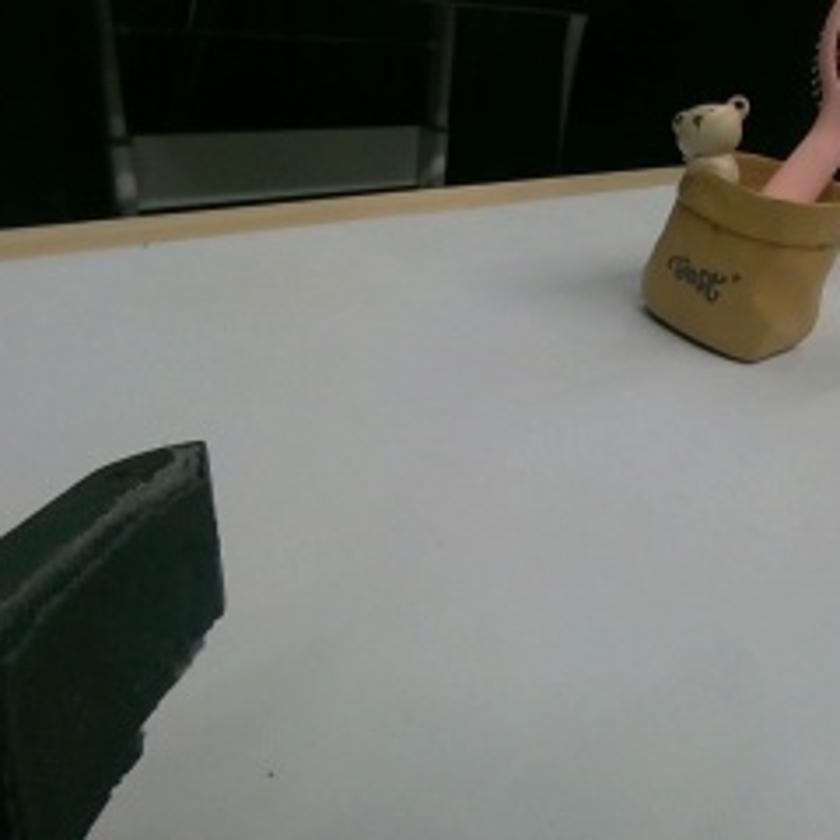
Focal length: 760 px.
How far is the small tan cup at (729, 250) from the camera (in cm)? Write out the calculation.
True size: about 7.4 cm
Edge pixels: (667, 228), (822, 283)
Apparent size = sqrt((822 - 667)^2 + (283 - 228)^2) = 164 px
Depth = focal length * true size / apparent size = 760 * 7.4 / 164 = 34.3 cm
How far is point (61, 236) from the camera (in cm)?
42.0
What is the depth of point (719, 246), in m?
0.335
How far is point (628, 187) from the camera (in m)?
0.654
